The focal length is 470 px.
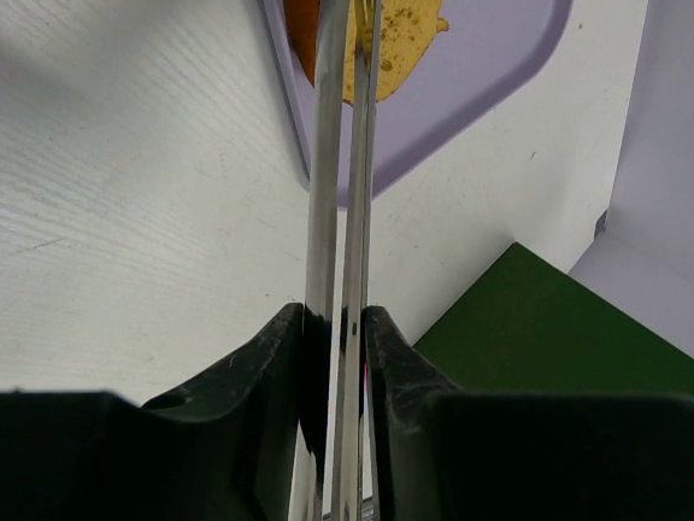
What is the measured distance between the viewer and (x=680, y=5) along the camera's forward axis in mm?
425

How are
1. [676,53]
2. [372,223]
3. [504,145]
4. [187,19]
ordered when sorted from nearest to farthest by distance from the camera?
1. [187,19]
2. [372,223]
3. [504,145]
4. [676,53]

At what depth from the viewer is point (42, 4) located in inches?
5.38

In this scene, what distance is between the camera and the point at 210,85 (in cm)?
18.6

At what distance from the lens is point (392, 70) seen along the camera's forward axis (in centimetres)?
21.1

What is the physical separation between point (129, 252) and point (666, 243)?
3.031 ft

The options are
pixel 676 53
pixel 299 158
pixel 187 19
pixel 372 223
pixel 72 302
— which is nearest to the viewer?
pixel 187 19

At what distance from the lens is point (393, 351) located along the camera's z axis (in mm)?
102

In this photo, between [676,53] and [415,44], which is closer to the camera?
[415,44]

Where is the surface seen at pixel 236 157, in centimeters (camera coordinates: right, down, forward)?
(-5.0, -4.7, 21.6)

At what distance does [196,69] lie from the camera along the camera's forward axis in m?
0.179

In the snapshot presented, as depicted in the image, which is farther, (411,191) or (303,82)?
(411,191)

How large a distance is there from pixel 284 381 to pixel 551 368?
17.83 inches

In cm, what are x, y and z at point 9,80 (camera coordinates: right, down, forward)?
(-10.1, -5.4, 14.1)

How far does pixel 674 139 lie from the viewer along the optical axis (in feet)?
1.934

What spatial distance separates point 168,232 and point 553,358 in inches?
16.96

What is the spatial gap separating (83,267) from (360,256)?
0.126 m

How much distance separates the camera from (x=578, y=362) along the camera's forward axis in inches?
19.33

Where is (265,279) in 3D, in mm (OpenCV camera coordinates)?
(-48, 11, 284)

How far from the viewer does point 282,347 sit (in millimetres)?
107

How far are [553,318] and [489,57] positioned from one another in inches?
12.77

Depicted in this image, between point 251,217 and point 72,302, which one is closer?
point 72,302

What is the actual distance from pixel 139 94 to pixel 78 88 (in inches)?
0.80
